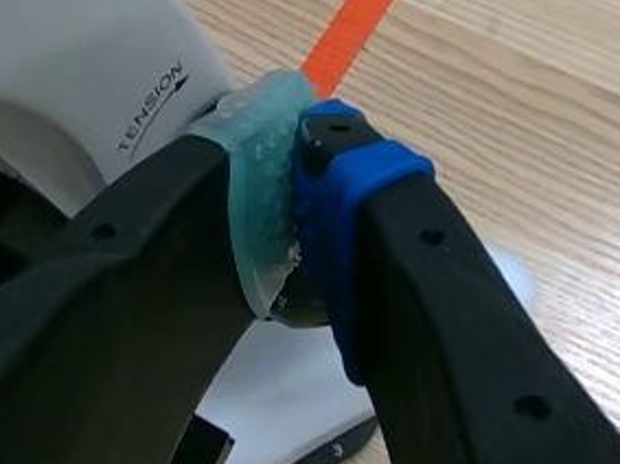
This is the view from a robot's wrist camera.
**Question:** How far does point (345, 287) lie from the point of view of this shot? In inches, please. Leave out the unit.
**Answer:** 4.1

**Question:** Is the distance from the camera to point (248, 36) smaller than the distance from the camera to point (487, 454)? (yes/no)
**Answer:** No

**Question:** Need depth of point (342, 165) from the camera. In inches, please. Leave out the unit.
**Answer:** 4.1

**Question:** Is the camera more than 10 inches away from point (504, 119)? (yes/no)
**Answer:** Yes

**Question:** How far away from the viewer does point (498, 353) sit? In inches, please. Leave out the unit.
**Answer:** 2.9

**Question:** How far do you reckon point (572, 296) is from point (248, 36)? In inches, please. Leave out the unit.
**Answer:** 7.5

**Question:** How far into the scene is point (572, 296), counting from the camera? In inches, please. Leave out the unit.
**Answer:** 13.7

